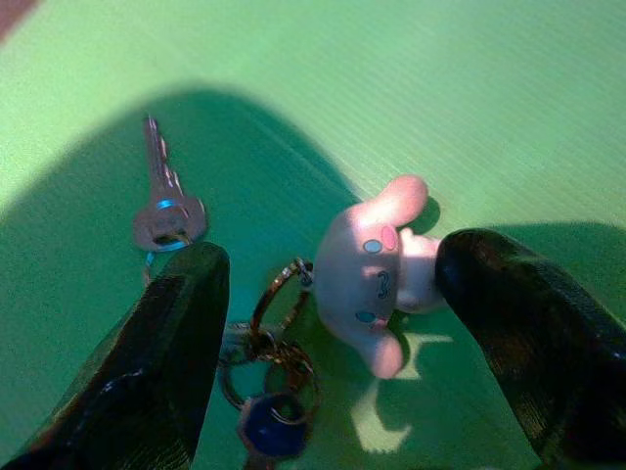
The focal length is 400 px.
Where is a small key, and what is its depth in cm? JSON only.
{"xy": [272, 428], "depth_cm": 10.2}
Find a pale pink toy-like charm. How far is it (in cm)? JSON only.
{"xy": [373, 269], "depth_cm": 9.9}
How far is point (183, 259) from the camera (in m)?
0.083
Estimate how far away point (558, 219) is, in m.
0.115
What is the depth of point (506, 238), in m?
0.088
